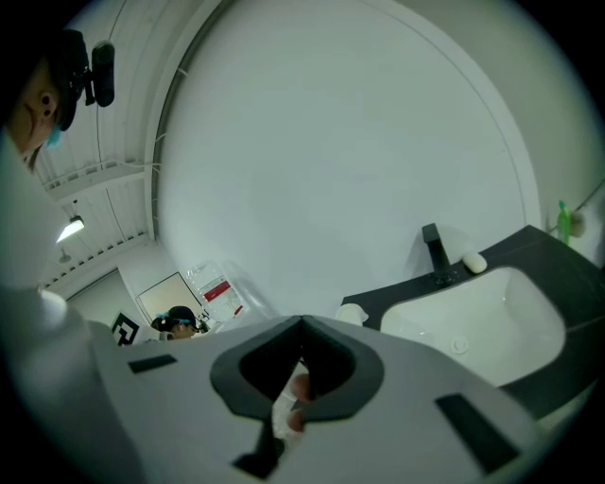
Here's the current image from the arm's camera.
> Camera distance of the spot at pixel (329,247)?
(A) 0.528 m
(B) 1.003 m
(A)
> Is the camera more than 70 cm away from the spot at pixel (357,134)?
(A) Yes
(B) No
(B)
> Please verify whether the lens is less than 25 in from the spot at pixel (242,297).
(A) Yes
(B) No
(B)
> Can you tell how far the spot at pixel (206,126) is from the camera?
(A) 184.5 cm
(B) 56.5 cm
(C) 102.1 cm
(B)
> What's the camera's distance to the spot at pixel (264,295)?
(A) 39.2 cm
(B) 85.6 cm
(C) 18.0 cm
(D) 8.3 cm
(B)
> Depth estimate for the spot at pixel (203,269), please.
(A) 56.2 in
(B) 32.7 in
(B)
